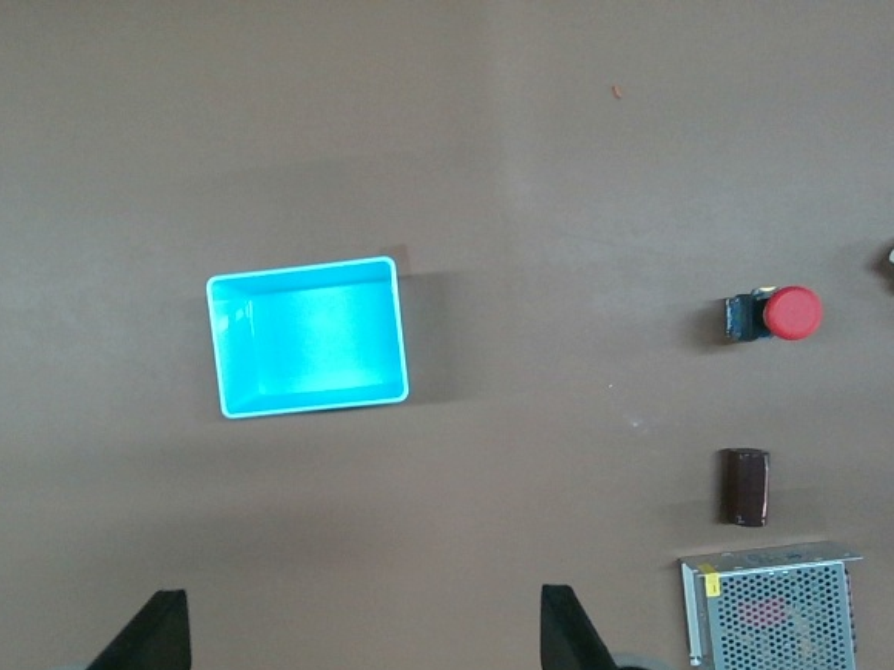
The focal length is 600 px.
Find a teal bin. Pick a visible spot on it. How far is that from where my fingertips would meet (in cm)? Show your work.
Where the fingertips would meet: at (368, 602), depth ≈ 16.4 cm
Teal bin: at (305, 338), depth ≈ 51.8 cm
Forward = object depth - fingertip depth = 51.8 - 16.4 = 35.4 cm
Right of the fingertips ≈ -7.6 cm
Down from the fingertips ≈ -9.5 cm
Distance = √(forward² + right² + down²) = √(35.4² + (-7.6)² + (-9.5)²) = 37.4 cm
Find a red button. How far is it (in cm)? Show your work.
Location: (793, 311)
Edges: (765, 313), (822, 313)
Size in pixels = 822 - 765 = 57 px
Physical size ≈ 4.0 cm
Depth = focal length · physical size / size in pixels = 600 · 4.0 / 57 = 42.1 cm
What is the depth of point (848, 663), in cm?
47.3
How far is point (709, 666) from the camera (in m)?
0.486
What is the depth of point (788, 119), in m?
0.486
